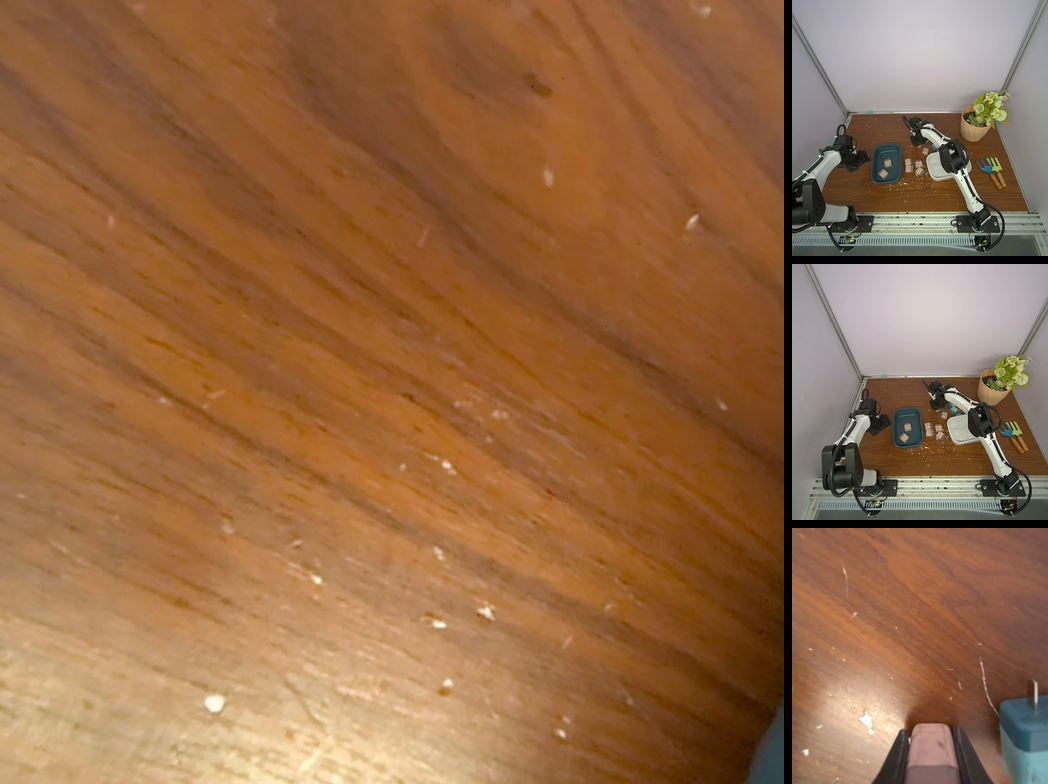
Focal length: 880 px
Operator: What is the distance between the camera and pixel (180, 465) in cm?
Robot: 13.2
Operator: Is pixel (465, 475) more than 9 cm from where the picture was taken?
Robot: yes
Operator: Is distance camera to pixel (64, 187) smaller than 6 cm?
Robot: no
